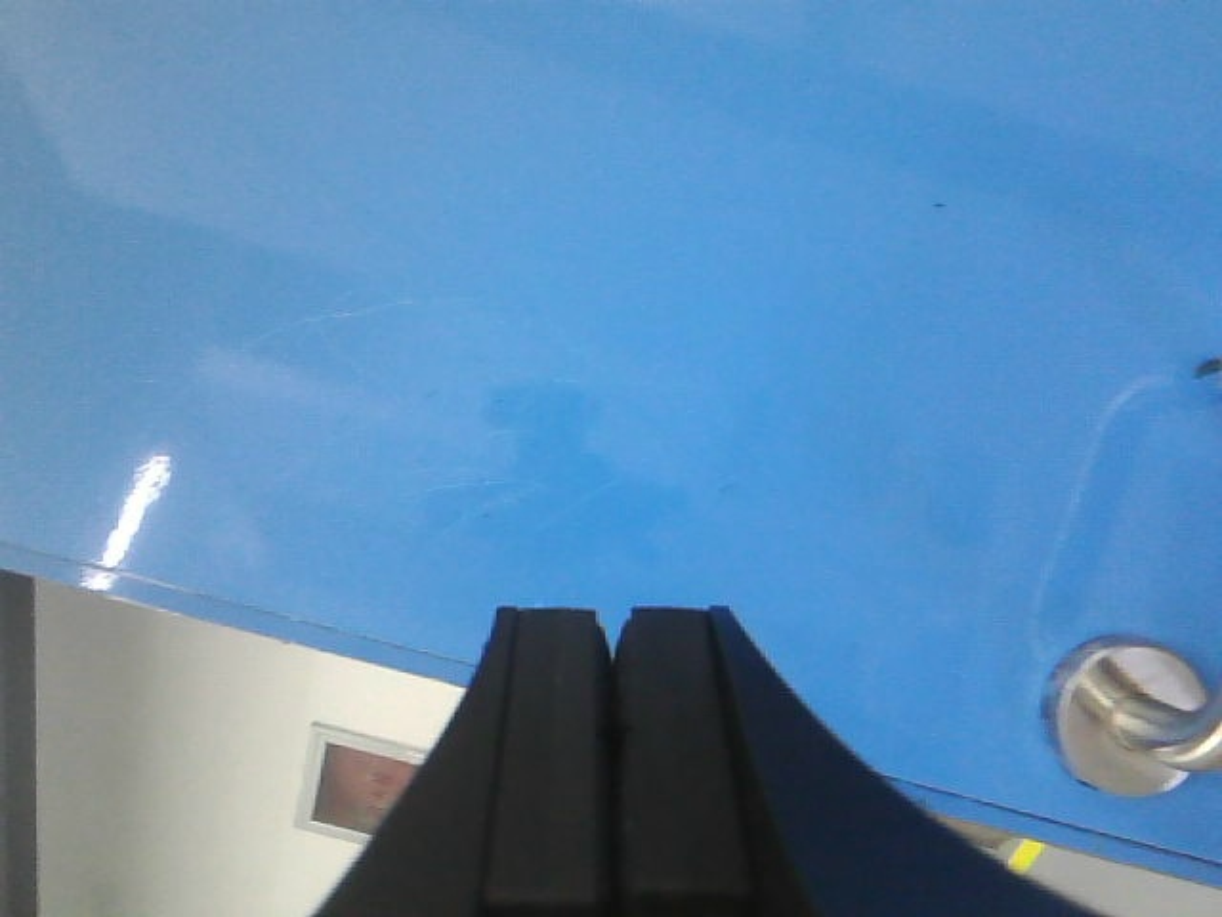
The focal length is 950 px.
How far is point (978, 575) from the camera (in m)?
0.275
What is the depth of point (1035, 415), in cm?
26.9
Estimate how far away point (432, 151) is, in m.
0.287
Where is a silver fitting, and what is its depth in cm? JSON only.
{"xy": [1144, 711], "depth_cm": 26.2}
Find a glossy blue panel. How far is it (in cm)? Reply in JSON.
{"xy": [611, 289], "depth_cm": 27.4}
